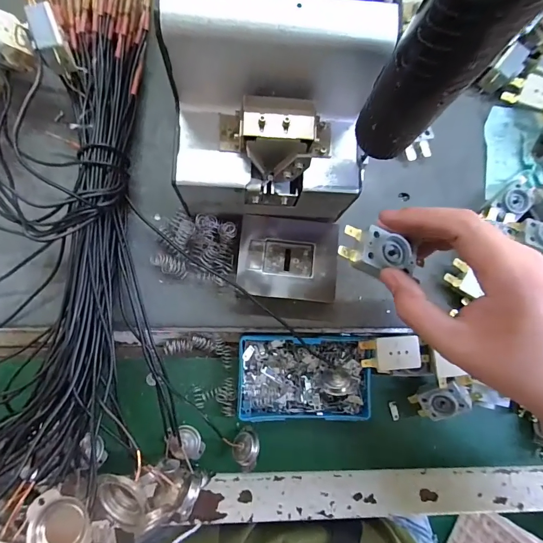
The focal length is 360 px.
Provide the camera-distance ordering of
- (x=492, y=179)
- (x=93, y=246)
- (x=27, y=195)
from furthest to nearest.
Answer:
1. (x=492, y=179)
2. (x=27, y=195)
3. (x=93, y=246)

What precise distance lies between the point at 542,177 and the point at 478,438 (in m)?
0.249

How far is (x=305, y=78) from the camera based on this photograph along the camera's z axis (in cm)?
23.2

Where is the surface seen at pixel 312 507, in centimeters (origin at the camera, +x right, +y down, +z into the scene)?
(3.7, 21.0, 32.2)

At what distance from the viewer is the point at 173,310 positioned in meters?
0.303

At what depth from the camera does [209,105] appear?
0.804 feet

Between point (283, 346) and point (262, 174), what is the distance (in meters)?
0.157

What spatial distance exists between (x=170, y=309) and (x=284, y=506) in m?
0.201

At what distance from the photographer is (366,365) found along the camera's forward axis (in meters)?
0.315

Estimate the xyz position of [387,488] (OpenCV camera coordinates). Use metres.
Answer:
(0.105, 0.197, 0.330)

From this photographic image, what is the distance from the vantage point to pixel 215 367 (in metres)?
0.338

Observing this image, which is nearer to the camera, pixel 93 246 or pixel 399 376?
pixel 93 246

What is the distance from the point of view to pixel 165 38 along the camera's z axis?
19.0 centimetres

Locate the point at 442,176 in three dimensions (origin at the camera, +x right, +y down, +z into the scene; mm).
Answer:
(159, -89, 339)

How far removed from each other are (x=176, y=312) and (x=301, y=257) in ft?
0.375

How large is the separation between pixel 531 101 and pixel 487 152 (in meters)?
0.058

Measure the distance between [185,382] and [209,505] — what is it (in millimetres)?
106

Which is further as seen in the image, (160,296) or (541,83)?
(541,83)

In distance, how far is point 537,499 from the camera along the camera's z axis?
1.114 ft

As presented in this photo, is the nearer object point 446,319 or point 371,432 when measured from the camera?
point 446,319

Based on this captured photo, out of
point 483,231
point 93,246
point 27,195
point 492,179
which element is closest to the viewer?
point 483,231

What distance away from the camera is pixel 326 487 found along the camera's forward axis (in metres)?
0.325

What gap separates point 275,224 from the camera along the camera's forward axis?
29.5 centimetres
